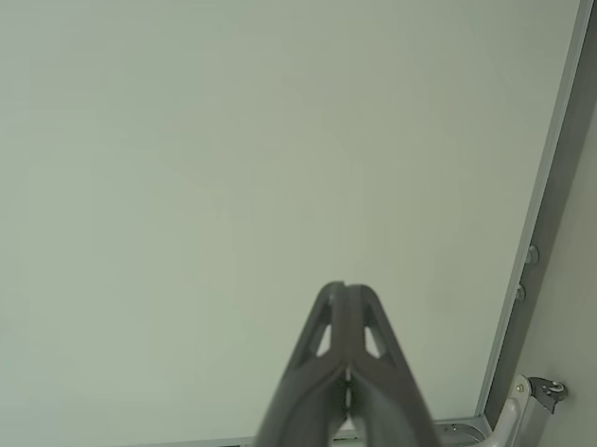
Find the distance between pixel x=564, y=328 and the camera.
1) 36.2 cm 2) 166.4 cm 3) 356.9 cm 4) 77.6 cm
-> 4)
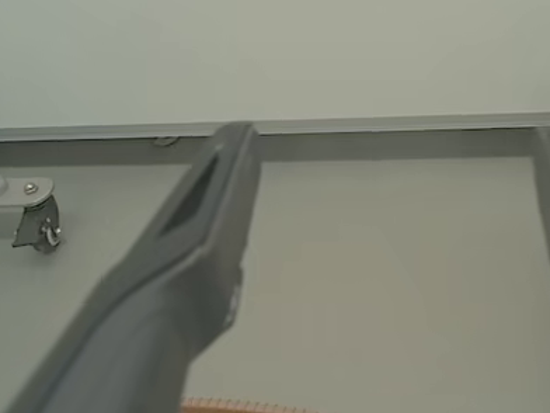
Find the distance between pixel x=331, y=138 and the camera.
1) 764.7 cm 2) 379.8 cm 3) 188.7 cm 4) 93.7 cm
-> 4)
